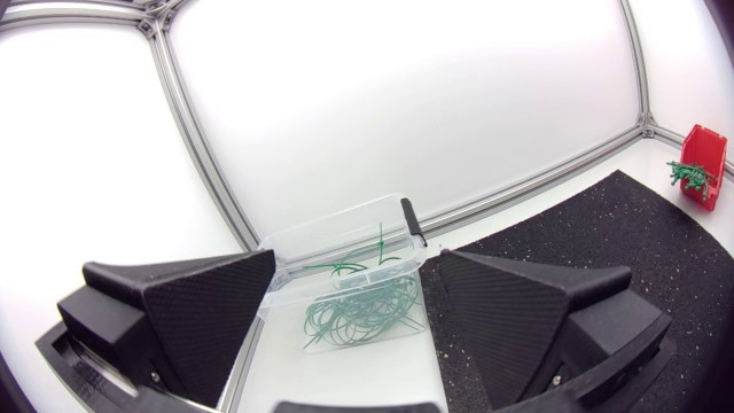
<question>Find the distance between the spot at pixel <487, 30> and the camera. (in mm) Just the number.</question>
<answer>442</answer>
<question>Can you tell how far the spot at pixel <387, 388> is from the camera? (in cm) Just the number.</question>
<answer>28.7</answer>
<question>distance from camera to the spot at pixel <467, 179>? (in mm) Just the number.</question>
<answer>572</answer>
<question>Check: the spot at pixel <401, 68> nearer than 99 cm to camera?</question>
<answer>yep</answer>
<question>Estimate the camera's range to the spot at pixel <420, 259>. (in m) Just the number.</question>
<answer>0.282</answer>
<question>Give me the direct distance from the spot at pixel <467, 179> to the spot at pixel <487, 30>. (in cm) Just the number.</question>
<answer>35.2</answer>
